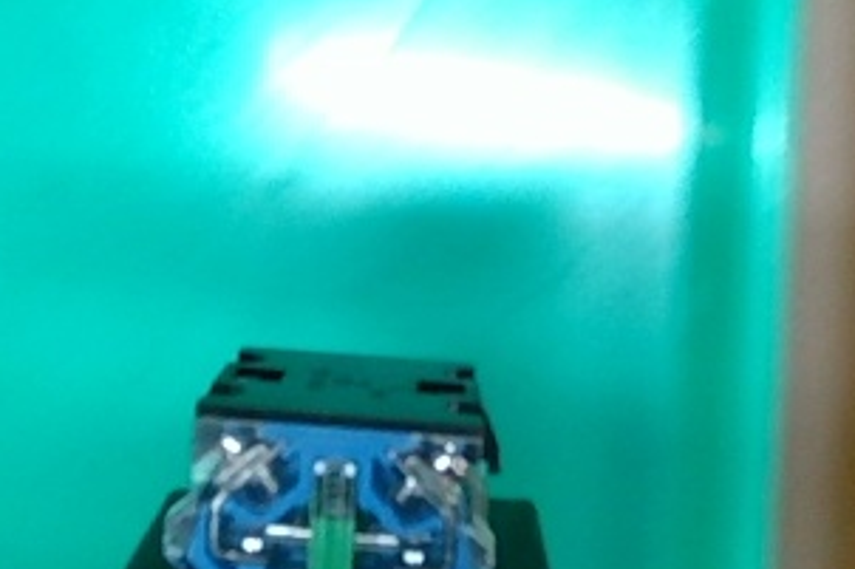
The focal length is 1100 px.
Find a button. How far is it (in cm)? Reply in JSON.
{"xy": [335, 567], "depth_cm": 12.5}
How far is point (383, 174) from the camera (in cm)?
28.9
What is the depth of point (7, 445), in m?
0.294
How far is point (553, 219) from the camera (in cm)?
28.6
